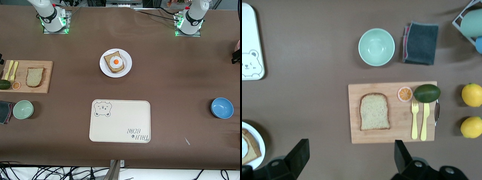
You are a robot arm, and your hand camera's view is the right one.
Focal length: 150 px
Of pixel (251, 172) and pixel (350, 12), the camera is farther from pixel (350, 12).
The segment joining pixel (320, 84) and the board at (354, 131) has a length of 227 mm.
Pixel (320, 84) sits 558 mm from the camera.
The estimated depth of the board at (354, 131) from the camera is 575 mm.
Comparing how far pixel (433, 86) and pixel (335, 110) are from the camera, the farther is pixel (335, 110).
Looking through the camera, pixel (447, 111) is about 563 mm away.
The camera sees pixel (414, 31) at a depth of 502 mm.
